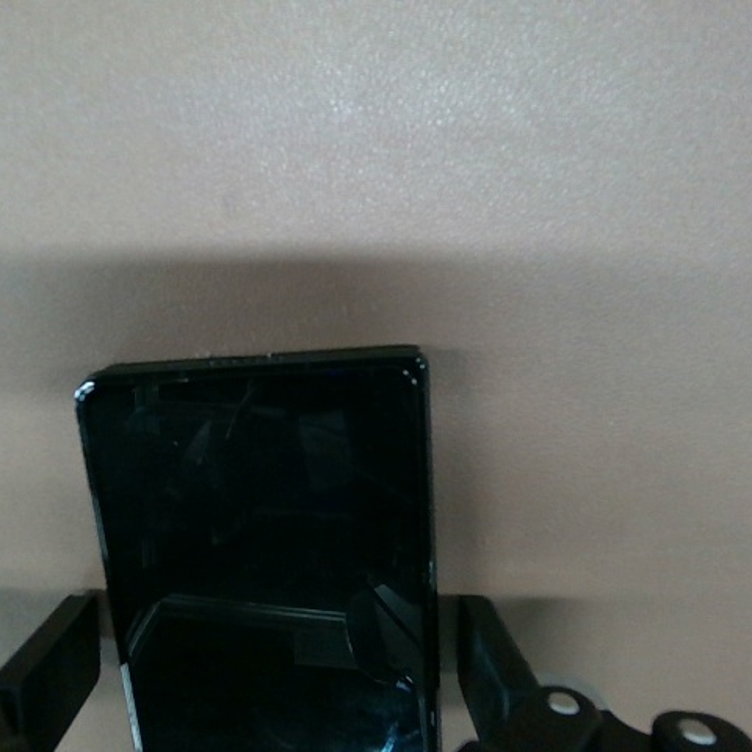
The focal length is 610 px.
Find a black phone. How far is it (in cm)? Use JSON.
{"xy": [260, 484], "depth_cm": 11.9}
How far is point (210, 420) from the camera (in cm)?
11.7
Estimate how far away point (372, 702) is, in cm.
12.9
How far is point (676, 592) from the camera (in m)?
0.137
